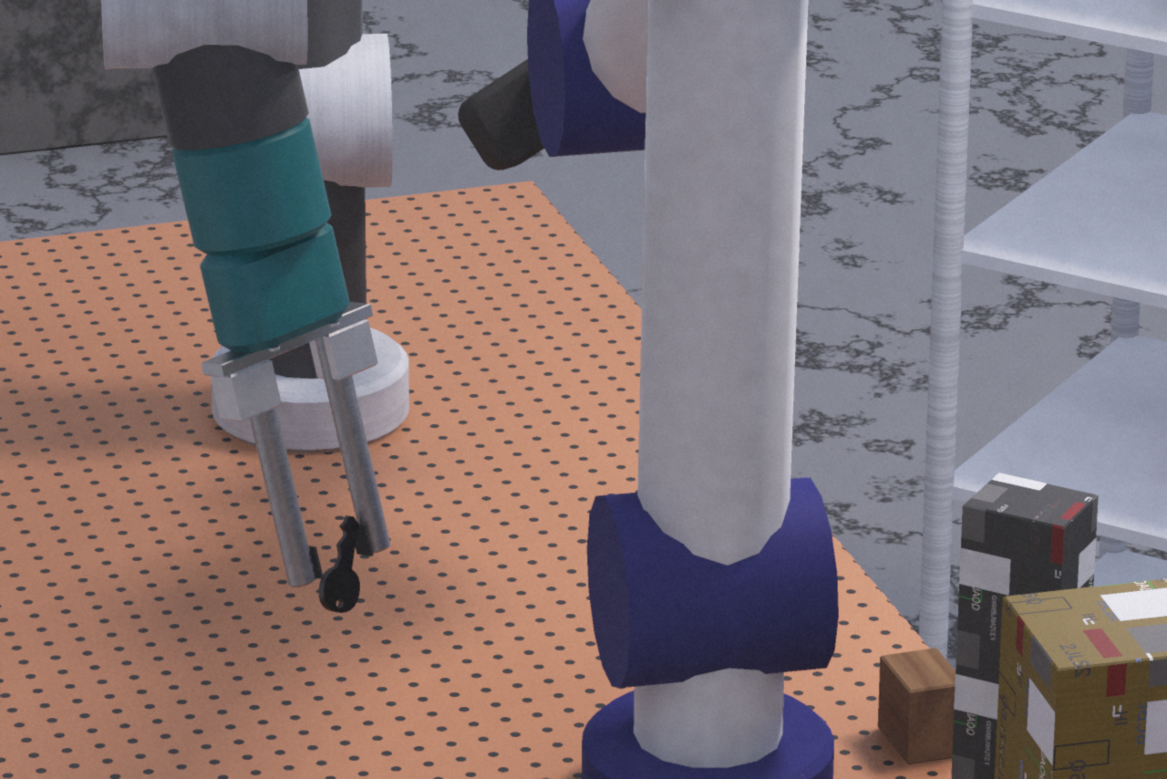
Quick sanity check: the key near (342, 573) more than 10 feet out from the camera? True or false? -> False.
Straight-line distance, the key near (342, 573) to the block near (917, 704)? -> Best guess: 0.9 feet.
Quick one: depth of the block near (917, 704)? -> Approximately 7.7 feet.
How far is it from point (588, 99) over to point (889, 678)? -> Close to 1.0 feet.
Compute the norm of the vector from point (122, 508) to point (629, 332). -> Straight line: 1.2 feet.
